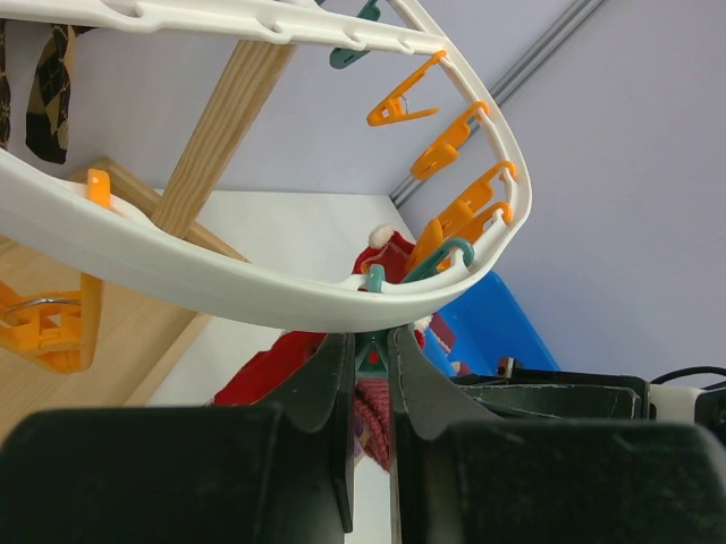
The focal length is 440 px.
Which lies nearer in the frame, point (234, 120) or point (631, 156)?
point (234, 120)

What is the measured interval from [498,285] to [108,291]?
674mm

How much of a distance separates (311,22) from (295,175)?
2.094ft

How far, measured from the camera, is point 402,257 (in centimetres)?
24.6

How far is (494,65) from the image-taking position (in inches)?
31.70

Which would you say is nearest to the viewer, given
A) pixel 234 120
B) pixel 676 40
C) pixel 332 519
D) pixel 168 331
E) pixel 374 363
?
pixel 332 519

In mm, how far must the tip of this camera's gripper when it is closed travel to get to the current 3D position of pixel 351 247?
728

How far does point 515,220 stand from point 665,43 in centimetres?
70.8

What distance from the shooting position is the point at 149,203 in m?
0.59

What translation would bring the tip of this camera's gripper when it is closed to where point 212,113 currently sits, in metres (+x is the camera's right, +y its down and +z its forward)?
(-0.167, -0.188, 0.320)

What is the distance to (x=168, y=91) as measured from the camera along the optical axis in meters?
0.54

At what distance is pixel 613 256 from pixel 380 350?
77.6cm

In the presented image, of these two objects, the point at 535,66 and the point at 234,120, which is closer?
the point at 234,120

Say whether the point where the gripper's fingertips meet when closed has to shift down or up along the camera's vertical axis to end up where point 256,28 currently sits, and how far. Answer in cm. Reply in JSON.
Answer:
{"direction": "up", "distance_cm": 11.1}

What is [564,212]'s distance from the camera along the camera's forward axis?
2.710ft

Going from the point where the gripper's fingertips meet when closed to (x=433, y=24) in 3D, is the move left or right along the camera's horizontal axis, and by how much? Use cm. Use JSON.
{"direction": "right", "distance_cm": 4.6}

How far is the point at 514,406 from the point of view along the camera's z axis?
9.35 inches

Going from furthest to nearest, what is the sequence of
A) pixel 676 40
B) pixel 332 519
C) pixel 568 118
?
pixel 568 118, pixel 676 40, pixel 332 519

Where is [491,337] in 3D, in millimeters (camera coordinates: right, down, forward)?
(250, 131, 900)

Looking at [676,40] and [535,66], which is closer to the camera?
[676,40]

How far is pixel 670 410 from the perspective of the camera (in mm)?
215

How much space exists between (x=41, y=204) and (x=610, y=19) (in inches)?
35.94

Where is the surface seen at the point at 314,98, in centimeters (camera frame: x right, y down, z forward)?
(-8.2, -26.6, 67.1)

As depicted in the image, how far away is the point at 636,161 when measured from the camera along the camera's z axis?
74.0 cm

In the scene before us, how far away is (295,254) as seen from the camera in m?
0.77

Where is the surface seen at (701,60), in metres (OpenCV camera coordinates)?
(0.509, -0.325, 0.671)

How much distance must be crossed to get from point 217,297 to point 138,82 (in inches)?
20.57
